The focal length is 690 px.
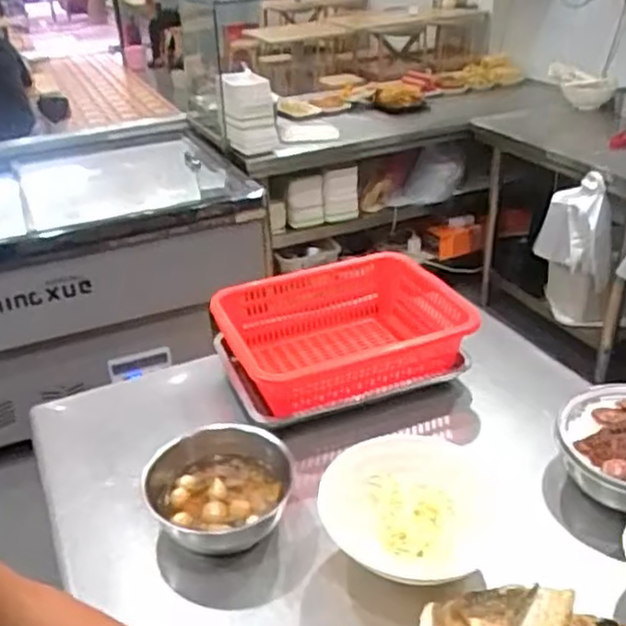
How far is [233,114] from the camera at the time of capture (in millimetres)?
2414

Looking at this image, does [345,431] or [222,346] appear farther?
[222,346]

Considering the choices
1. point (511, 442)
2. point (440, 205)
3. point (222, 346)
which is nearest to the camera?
point (511, 442)

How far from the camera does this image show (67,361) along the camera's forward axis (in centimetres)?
208.0

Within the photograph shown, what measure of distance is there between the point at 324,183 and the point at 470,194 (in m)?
0.584

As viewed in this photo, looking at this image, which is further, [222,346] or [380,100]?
[380,100]

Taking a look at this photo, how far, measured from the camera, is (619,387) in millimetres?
1030

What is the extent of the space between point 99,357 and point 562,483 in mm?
1523

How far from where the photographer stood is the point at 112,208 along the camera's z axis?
8.844 feet

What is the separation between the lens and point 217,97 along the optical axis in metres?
2.529

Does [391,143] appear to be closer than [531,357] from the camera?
No

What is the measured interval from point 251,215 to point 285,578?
53.93 inches

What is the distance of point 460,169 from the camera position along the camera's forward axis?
2653mm

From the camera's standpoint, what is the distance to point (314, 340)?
1300mm

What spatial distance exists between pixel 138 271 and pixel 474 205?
1.458 m

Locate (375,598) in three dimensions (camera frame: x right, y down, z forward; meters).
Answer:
(0.072, 0.330, 0.815)

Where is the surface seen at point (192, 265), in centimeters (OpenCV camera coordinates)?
(-34.0, -13.5, 191.9)

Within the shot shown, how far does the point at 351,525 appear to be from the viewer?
0.879m

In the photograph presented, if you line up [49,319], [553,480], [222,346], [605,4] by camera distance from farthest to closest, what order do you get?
[605,4]
[49,319]
[222,346]
[553,480]

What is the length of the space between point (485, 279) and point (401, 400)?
1.814m

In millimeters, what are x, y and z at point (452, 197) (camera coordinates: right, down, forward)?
(554, -461, 2774)

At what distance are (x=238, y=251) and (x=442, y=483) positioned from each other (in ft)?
3.732

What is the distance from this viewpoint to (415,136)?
8.465 ft
